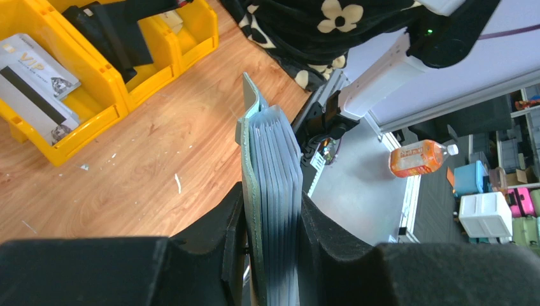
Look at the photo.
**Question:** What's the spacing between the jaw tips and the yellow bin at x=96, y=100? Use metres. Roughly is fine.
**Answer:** 0.39 m

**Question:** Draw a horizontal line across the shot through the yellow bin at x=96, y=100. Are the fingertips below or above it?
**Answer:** below

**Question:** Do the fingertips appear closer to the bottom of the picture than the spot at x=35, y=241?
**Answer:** no

